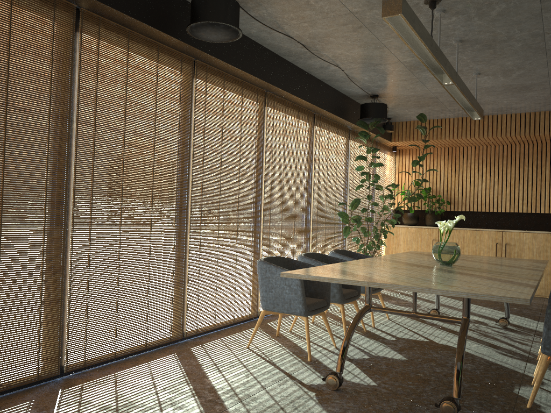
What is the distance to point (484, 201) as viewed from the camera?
1033 cm

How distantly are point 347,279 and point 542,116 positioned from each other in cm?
714

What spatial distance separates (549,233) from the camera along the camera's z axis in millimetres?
9147

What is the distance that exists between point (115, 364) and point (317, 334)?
7.76 feet

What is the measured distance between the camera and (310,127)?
299 inches

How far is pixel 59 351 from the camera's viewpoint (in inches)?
153

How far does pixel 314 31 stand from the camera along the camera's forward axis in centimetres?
540

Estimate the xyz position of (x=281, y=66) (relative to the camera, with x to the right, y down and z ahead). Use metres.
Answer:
(0.07, -1.85, 6.30)

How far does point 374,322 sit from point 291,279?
200 centimetres

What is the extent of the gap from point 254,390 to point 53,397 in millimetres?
1496

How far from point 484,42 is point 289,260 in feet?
11.1

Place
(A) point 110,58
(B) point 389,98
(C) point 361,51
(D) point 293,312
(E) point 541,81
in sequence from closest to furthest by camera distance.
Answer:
(A) point 110,58 < (D) point 293,312 < (C) point 361,51 < (E) point 541,81 < (B) point 389,98

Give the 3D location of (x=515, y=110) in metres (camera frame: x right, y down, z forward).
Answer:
(4.43, -1.78, 8.82)

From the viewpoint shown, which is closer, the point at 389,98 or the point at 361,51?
the point at 361,51

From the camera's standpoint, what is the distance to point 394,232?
1071 centimetres

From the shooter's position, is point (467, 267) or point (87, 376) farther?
point (467, 267)

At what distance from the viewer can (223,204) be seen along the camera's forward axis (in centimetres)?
570

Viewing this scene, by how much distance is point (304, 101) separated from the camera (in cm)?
696

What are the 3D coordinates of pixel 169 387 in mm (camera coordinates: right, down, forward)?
(-841, 1436, 3774)

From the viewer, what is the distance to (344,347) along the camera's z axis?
3903mm

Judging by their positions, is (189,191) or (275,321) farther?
(275,321)

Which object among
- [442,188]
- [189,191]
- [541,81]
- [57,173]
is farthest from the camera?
[442,188]

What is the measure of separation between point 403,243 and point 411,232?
32cm
